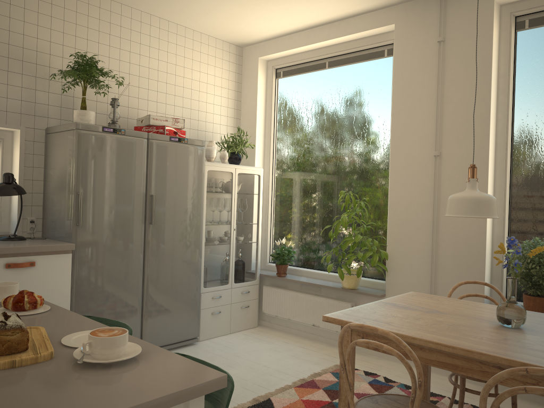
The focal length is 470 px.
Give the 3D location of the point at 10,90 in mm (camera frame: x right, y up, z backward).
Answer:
(-1881, 790, -3386)

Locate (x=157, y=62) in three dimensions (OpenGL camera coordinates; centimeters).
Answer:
(-104, 126, -429)

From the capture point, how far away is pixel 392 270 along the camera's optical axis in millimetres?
3830

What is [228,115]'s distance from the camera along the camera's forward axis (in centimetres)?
495

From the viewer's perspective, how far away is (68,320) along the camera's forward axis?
1501 mm

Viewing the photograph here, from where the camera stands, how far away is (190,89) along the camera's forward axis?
15.0ft

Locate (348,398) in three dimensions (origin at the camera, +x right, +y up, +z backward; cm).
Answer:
(33, -86, -204)

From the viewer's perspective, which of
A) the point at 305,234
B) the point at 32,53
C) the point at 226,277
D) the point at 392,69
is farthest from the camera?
the point at 305,234

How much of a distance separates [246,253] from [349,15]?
2.36 meters

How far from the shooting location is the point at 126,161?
350 centimetres

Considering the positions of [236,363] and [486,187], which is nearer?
[486,187]

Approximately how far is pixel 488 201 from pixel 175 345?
2.81 m

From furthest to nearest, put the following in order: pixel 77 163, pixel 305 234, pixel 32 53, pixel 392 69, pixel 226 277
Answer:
pixel 305 234 > pixel 226 277 > pixel 392 69 > pixel 32 53 > pixel 77 163

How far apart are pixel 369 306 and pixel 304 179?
248cm

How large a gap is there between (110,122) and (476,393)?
3298 millimetres

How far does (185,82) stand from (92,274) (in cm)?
209

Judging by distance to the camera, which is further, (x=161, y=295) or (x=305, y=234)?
(x=305, y=234)

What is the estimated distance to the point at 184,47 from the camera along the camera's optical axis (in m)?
4.51

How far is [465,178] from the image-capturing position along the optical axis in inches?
136

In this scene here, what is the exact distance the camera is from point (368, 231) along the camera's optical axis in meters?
4.19

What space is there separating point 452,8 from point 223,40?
2.27m

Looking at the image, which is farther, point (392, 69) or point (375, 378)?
point (392, 69)

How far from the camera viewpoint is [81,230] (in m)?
3.27
